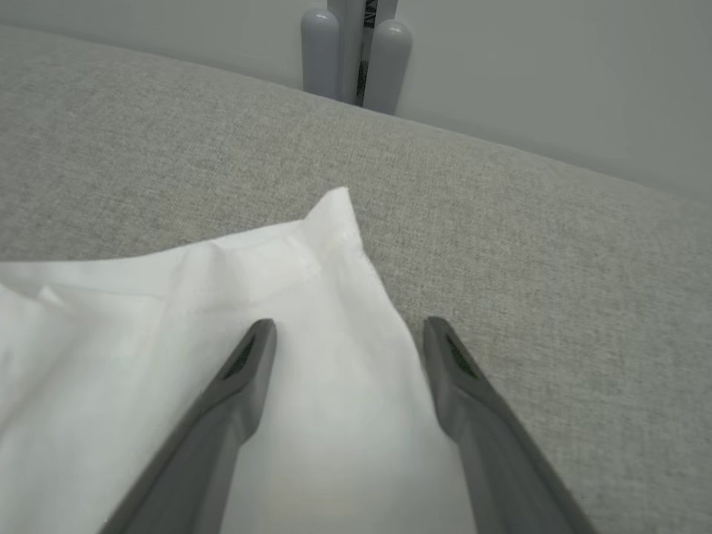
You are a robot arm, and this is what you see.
which of pixel (x=188, y=136) and pixel (x=165, y=463) does the camera see from farther away
Answer in a sentence. Looking at pixel (x=188, y=136) and pixel (x=165, y=463), the one further back is pixel (x=188, y=136).
distance from camera to pixel (x=614, y=437)? [millimetres] Answer in a sentence. Pixel (x=614, y=437) is at a depth of 92 mm.
From the camera's point of view, is pixel (x=529, y=316) or pixel (x=685, y=250) farther away? Answer in a sentence. For pixel (x=685, y=250) versus pixel (x=529, y=316), the deeper object is pixel (x=685, y=250).
What depth does the camera see pixel (x=102, y=191) at? [millimetres] Answer in a sentence. The photo places pixel (x=102, y=191) at a depth of 110 mm.
What's the depth to pixel (x=534, y=391)? [millimetres] Answer in a sentence. Seen from the camera, pixel (x=534, y=391) lies at a depth of 95 mm.
How far does pixel (x=534, y=391) sit from pixel (x=102, y=191)? [millimetres] Answer in a sentence. Measured point to point, pixel (x=102, y=191) and pixel (x=534, y=391) are 138 mm apart.
